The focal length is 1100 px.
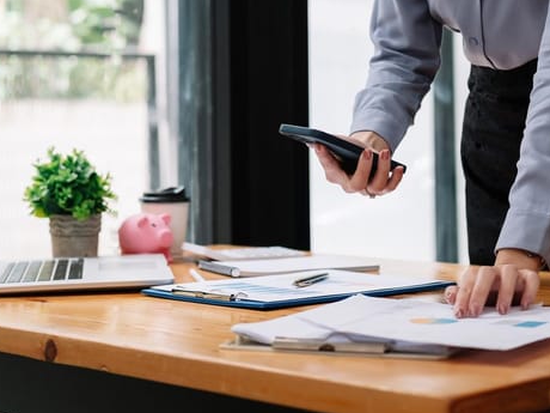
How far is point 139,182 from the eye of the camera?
2.68 m

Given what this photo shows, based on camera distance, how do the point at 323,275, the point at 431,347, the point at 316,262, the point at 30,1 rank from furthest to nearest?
1. the point at 30,1
2. the point at 316,262
3. the point at 323,275
4. the point at 431,347

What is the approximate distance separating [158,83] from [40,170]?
817mm

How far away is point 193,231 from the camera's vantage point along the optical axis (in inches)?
108

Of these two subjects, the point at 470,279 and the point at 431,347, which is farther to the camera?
the point at 470,279

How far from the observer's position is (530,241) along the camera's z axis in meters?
1.22

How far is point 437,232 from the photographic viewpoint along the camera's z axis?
134 inches

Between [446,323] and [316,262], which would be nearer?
[446,323]

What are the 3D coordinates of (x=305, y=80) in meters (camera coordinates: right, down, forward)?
(0.08, -0.31, 2.72)

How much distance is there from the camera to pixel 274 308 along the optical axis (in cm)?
122

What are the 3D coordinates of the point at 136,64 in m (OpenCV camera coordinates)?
(-0.33, -0.34, 2.65)

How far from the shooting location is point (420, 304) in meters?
1.11

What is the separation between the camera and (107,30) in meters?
2.57

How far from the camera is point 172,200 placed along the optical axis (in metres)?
2.02

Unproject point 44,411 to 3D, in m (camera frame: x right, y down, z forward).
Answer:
(-0.23, 0.20, 1.10)

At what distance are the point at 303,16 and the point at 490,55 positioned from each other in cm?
110

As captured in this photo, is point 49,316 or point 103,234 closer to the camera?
point 49,316

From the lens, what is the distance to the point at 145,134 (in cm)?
269

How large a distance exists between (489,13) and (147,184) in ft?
4.18

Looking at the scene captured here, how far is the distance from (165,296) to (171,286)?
40 mm

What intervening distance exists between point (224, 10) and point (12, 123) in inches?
23.2

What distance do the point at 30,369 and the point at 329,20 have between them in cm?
198

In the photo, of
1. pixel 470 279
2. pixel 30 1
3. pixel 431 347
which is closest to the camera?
pixel 431 347
